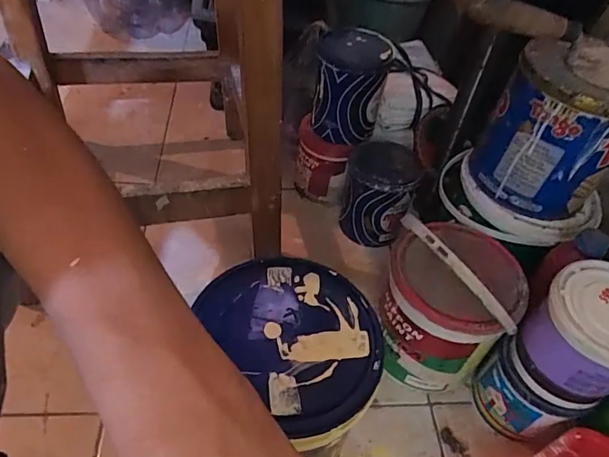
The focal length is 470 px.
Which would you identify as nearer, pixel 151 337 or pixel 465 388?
pixel 151 337

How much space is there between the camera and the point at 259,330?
16.42 inches

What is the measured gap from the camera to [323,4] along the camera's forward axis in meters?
0.919

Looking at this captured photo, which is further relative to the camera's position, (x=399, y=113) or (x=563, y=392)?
(x=399, y=113)

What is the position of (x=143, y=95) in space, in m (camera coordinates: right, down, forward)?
(-0.291, -0.240, 0.849)

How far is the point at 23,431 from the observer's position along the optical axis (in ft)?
1.738

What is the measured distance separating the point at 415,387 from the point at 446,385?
0.127 ft

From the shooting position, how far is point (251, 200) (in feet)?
1.952

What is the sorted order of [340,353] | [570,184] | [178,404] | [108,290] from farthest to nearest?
[570,184], [340,353], [108,290], [178,404]

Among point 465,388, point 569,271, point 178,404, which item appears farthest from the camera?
point 465,388

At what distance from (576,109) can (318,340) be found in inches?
13.10

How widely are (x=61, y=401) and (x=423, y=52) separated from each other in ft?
2.665

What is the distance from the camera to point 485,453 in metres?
0.560

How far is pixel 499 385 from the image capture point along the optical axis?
53.9 cm

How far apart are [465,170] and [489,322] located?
8.22 inches

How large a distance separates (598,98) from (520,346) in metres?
0.264

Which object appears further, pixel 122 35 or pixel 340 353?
pixel 122 35

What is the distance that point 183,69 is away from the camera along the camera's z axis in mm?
798

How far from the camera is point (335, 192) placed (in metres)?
0.773

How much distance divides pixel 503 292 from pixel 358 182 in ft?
0.822

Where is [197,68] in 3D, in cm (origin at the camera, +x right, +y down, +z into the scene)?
(-18.2, -27.1, 80.0)

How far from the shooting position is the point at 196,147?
0.872 meters

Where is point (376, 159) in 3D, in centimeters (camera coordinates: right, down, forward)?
(10.8, -10.3, 70.3)
